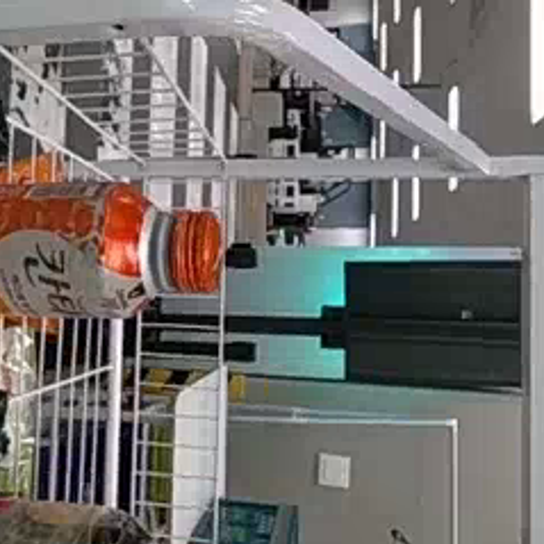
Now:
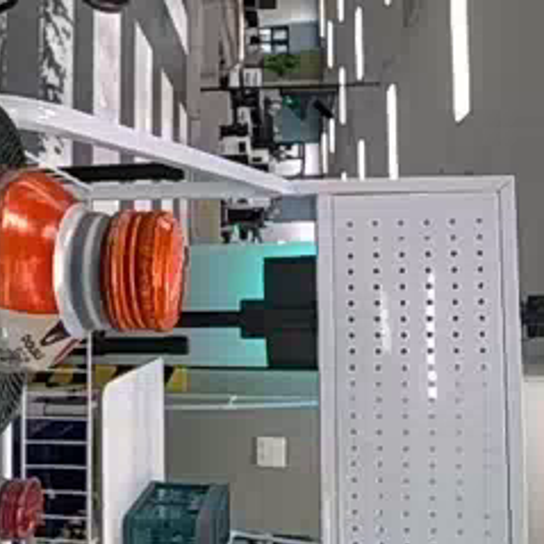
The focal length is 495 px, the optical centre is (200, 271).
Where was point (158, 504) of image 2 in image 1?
[223, 523]
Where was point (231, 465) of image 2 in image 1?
[291, 483]
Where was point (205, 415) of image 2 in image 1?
[265, 427]
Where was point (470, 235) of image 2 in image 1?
out of view
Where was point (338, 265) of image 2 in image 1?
out of view
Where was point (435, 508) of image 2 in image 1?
out of view
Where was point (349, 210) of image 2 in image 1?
out of view
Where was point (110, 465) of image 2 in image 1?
[180, 482]
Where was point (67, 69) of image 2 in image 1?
[127, 64]
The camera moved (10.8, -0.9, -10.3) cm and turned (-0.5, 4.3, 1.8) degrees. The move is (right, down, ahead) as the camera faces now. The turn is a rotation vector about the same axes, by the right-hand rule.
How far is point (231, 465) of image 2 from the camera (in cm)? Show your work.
In image 1: (291, 483)
Lens distortion: small
Without the rotation = (291, 483) rotated by (0.5, -4.3, -1.8) degrees = (259, 473)
Shift in x = 259 - 231 = 28 px
Pixels from centre = 259 - 200 = 59 px
Depth = (focal length · move right - pixels from centre · move ahead) / shift = (495 · 10.8 - 59 · (-10.3)) / 28 = (5346 - (-607.7)) / 28 = 5953.7 / 28 = 212.6 cm
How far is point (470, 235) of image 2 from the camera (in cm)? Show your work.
In image 1: out of view, so can't triangulate
Depth ≈ 48.9 cm
